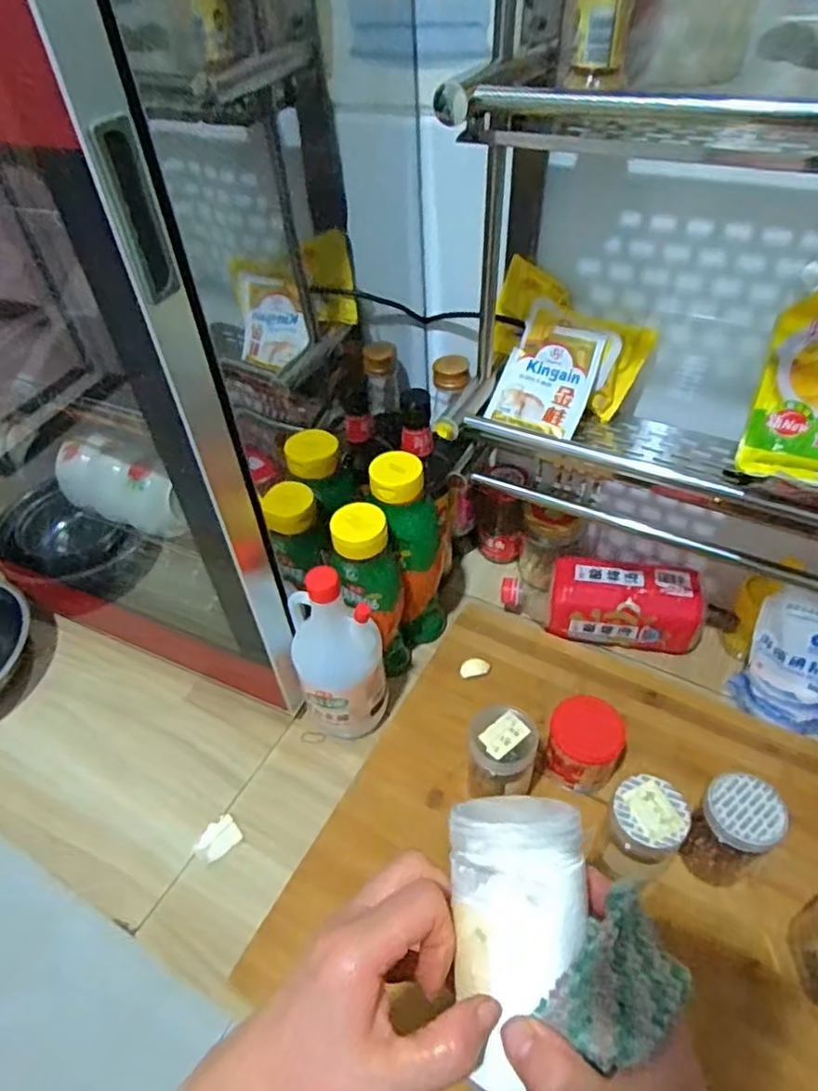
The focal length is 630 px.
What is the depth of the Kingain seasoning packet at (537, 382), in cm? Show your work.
Edges: (561, 326), (529, 431)
Physical span: about 10.6 cm
Span in the image = sqrt((561 - 529)^2 + (431 - 326)^2) = 110 px
Distance from the camera = focal length * physical span / span in the image = 630 * 10.6 / 110 = 60.7 cm
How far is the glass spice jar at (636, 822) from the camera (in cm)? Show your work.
Edges: (662, 778), (628, 882)
Physical span: about 9.1 cm
Span in the image = sqrt((662 - 628)^2 + (882 - 778)^2) = 109 px
Distance from the camera = focal length * physical span / span in the image = 630 * 9.1 / 109 = 52.6 cm
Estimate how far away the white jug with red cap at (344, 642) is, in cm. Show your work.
Edges: (326, 565), (347, 739)
Physical span: about 17.0 cm
Span in the image = sqrt((347 - 326)^2 + (739 - 565)^2) = 175 px
Distance from the camera = focal length * physical span / span in the image = 630 * 17.0 / 175 = 61.2 cm
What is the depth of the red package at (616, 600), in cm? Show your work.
Edges: (548, 594), (705, 615)
Physical span: about 17.7 cm
Span in the image = sqrt((705 - 548)^2 + (615 - 594)^2) = 158 px
Distance from the camera = focal length * physical span / span in the image = 630 * 17.7 / 158 = 70.6 cm
